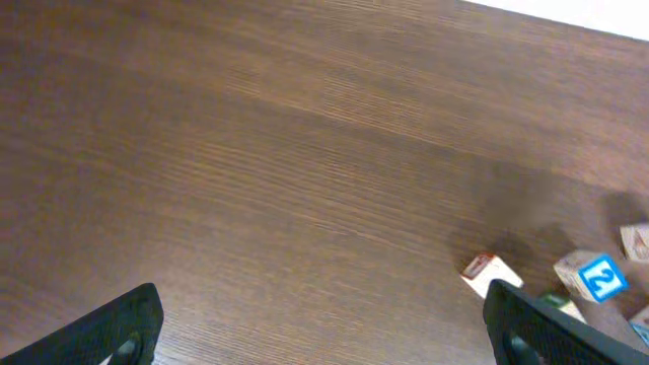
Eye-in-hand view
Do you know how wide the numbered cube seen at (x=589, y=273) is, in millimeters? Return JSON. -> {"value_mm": 41}
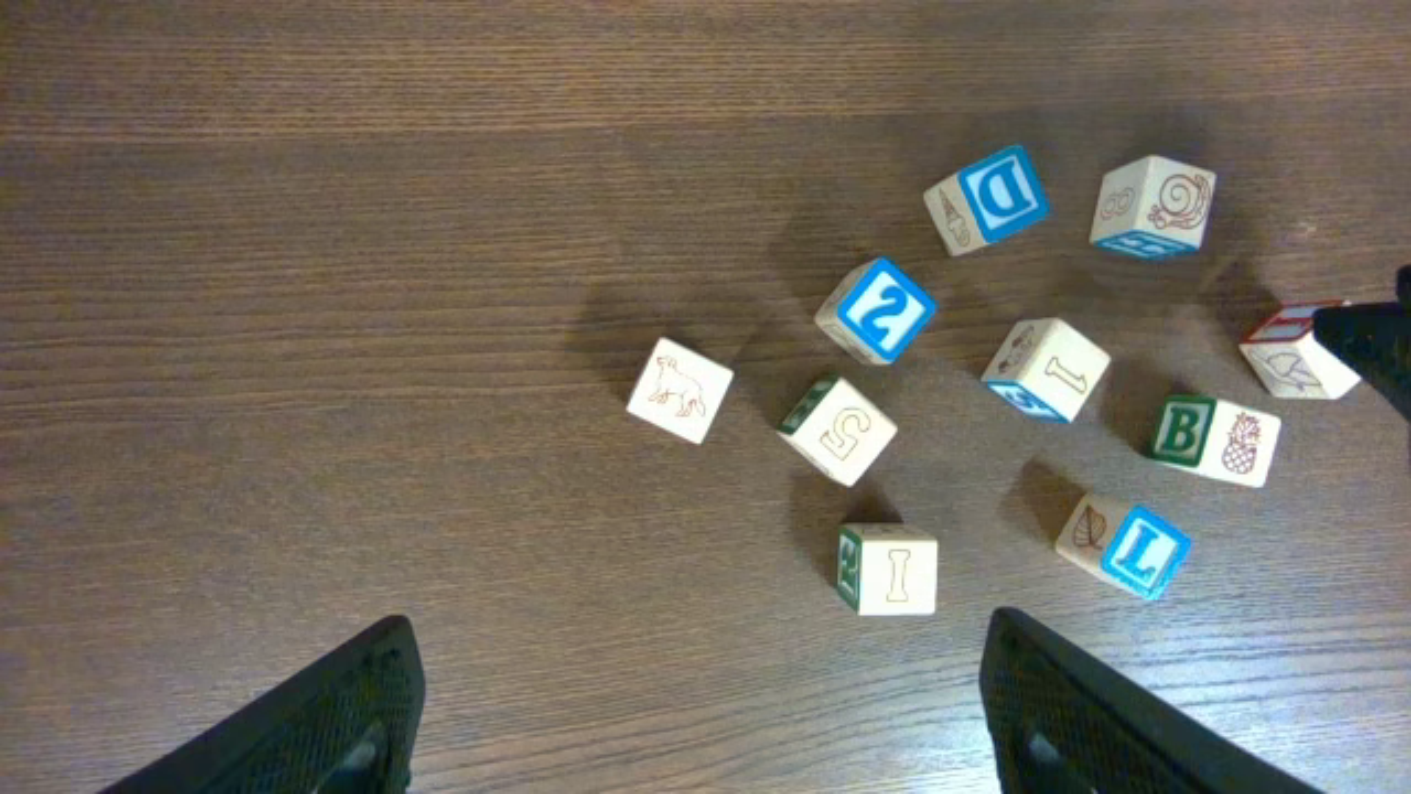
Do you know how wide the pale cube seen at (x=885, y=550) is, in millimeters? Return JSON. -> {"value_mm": 37}
